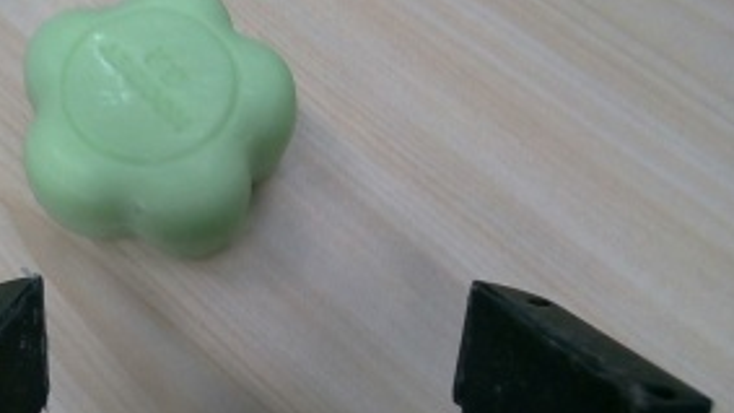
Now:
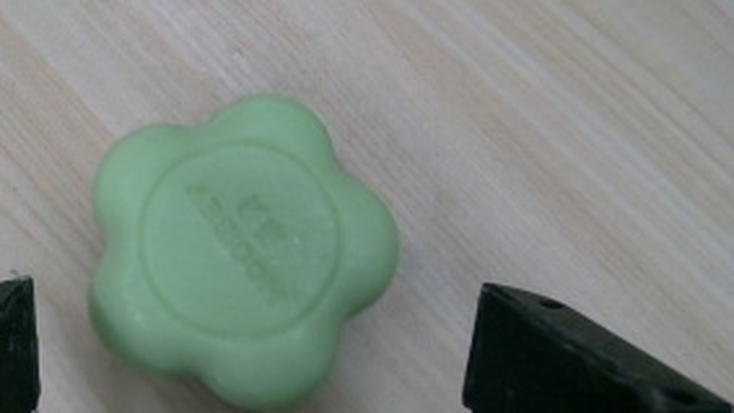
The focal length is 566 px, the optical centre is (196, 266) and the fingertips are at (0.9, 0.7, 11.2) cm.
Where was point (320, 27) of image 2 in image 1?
out of view
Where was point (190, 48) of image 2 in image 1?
out of view
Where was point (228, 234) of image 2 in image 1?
[138, 80]
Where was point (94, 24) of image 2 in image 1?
out of view
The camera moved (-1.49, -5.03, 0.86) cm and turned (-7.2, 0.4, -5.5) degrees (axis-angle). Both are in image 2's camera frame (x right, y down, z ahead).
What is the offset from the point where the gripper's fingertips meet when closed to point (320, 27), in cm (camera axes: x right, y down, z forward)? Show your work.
In image 1: out of view, so can't triangulate
Estimated depth ≈ 15.2 cm
Right of the camera = (x − centre x) × depth ÷ focal length = (320 − 196) × 15.2 ÷ 566 = 3.3 cm
Down from the camera = (y − centre y) × depth ÷ focal length = (27 − 266) × 15.2 ÷ 566 = -6.4 cm
From the fingertips = (right, down, depth) − fingertips = (3.3, -6.4, 15.2) − (0.9, 0.7, 11.2) = (2.4, -7.1, 4.0) cm
If I closed now, would that point be between the fingertips? no
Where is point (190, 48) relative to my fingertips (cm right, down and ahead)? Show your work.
In image 1: out of view, so can't triangulate
Estimated depth ≈ 15.0 cm
Right of the camera = (x − centre x) × depth ÷ focal length = (190 − 196) × 15.0 ÷ 566 = -0.2 cm
Down from the camera = (y − centre y) × depth ÷ focal length = (48 − 266) × 15.0 ÷ 566 = -5.8 cm
From the fingertips = (right, down, depth) − fingertips = (-0.2, -5.8, 15.0) − (0.9, 0.7, 11.2) = (-1.1, -6.5, 3.8) cm
If I closed now, would that point be between the fingertips? no
